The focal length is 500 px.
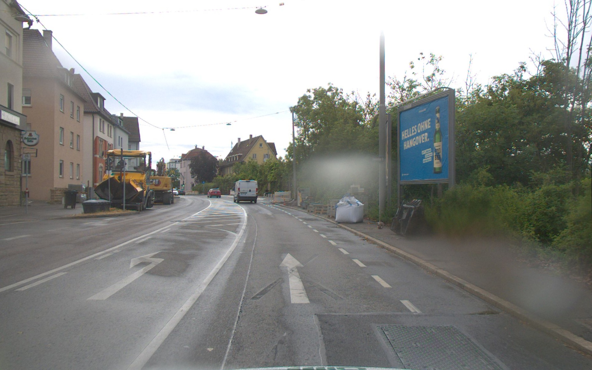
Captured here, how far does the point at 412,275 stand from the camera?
29.1 ft

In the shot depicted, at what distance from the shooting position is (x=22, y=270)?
28.9 feet

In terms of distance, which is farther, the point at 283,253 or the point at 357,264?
the point at 283,253

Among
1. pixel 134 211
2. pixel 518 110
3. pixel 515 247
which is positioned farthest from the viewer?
pixel 134 211

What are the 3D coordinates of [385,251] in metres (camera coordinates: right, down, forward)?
(2.09, 1.63, 12.24)

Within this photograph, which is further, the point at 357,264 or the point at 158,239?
the point at 158,239

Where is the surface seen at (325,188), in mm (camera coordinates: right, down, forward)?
(1795, 446, 36895)

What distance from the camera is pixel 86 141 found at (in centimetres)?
5844

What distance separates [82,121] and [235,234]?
41.3m

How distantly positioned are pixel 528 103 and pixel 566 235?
10.1 meters

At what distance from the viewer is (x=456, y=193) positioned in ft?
46.5

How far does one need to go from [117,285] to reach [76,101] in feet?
152

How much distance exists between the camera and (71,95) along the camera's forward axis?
1853 inches

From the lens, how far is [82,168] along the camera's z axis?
51171 millimetres

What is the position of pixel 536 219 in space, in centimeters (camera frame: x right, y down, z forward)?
(523, 79, 1103)

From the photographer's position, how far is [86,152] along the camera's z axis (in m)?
58.4

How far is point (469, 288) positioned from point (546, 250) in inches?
133

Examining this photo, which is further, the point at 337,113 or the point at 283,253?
the point at 337,113

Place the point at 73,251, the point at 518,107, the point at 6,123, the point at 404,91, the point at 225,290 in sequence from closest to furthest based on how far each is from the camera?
the point at 225,290
the point at 73,251
the point at 518,107
the point at 404,91
the point at 6,123

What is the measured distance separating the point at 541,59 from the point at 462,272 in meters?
12.7

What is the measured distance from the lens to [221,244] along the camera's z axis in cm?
1306

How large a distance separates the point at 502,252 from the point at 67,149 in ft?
143

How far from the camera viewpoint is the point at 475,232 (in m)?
12.4
